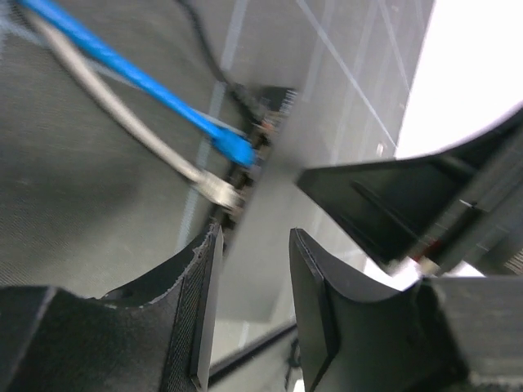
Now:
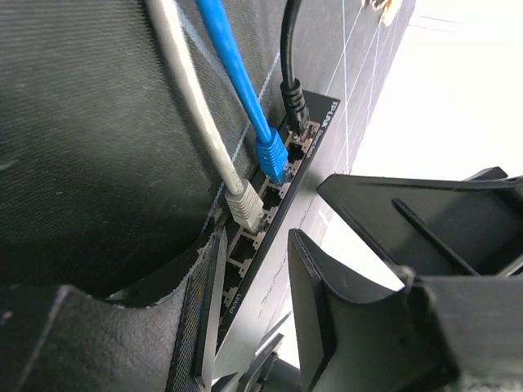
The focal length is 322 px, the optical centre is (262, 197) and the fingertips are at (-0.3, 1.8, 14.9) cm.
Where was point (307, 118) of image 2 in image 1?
[266, 110]
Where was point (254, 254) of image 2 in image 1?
[234, 225]
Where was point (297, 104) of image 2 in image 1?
[249, 104]
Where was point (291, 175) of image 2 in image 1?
[259, 159]
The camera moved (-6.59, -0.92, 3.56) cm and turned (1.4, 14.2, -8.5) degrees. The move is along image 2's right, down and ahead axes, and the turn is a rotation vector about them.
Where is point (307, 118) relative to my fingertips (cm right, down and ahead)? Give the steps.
Same point in image 1: (266, 110)
Lens distortion: small
Corrected for the turn = (266, 110) rotated by (-1.4, -14.2, 8.5) degrees = (198, 112)
Shift in x = 198 - 307 = -109 px
Pixels from centre = 198 - 262 = -64 px
Depth = (focal length * move right - pixels from centre * move ahead) / shift = (322 * (-6.59) - (-64) * 3.56) / (-109) = (-2121.98 - (-227.84)) / (-109) = -1894.14 / (-109) = 17.4 cm
Right of the camera = (x - centre x) * depth / focal length = (307 - 262) * 17.4 / 322 = 2.4 cm
Down from the camera = (y - centre y) * depth / focal length = (118 - 197) * 17.4 / 322 = -4.3 cm
From the fingertips = (right, down, depth) - fingertips = (2.4, -4.3, 17.4) - (-0.3, 1.8, 14.9) = (2.7, -6.1, 2.5) cm
Between the fingers? no
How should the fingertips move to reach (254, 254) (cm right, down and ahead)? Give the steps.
Same point in image 1: (234, 225)
Lens distortion: small
Corrected for the turn = (234, 225) rotated by (-1.4, -14.2, 8.5) degrees = (145, 224)
Shift in x = 145 - 254 = -109 px
Pixels from centre = 145 - 262 = -117 px
Depth = (focal length * move right - pixels from centre * move ahead) / shift = (322 * (-6.59) - (-117) * 3.56) / (-109) = (-2121.98 - (-416.52)) / (-109) = -1705.46 / (-109) = 15.6 cm
Right of the camera = (x - centre x) * depth / focal length = (254 - 262) * 15.6 / 322 = -0.4 cm
Down from the camera = (y - centre y) * depth / focal length = (254 - 197) * 15.6 / 322 = 2.8 cm
From the fingertips = (right, down, depth) - fingertips = (-0.4, 2.8, 15.6) - (-0.3, 1.8, 14.9) = (-0.1, 1.0, 0.7) cm
Between the fingers? maybe
